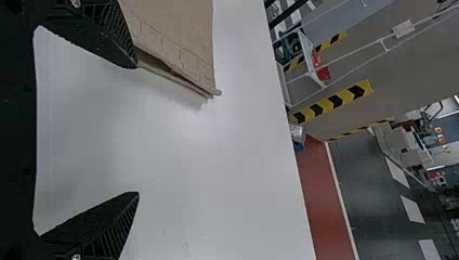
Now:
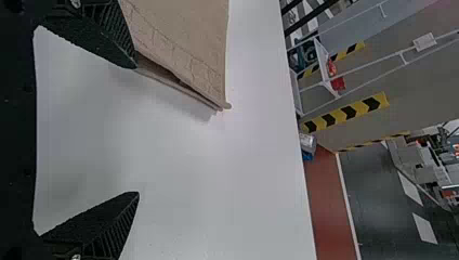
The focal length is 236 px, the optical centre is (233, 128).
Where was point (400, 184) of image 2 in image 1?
[387, 169]
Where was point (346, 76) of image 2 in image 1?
[331, 65]
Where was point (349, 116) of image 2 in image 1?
[335, 105]
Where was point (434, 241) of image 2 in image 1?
[422, 220]
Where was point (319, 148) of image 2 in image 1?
[309, 139]
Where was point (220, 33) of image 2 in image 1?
[206, 24]
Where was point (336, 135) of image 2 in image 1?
[324, 125]
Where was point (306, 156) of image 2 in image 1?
[297, 147]
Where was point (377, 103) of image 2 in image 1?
[362, 91]
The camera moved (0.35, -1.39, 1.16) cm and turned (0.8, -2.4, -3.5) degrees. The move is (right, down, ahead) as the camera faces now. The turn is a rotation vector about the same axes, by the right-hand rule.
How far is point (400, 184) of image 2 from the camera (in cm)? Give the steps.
Match in image 1: (387, 169)
Lens distortion: small
Without the rotation = (387, 169) rotated by (-0.8, 2.4, 3.5) degrees = (399, 184)
Shift in x = 399 - 400 = -1 px, too small to triangulate
Estimated depth ≈ 522.3 cm
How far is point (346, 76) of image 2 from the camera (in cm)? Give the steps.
Match in image 1: (331, 65)
Lens distortion: small
Without the rotation = (331, 65) rotated by (-0.8, 2.4, 3.5) degrees = (346, 74)
Shift in y = 74 - 76 = -2 px, too small to triangulate
Estimated depth ≈ 224.3 cm
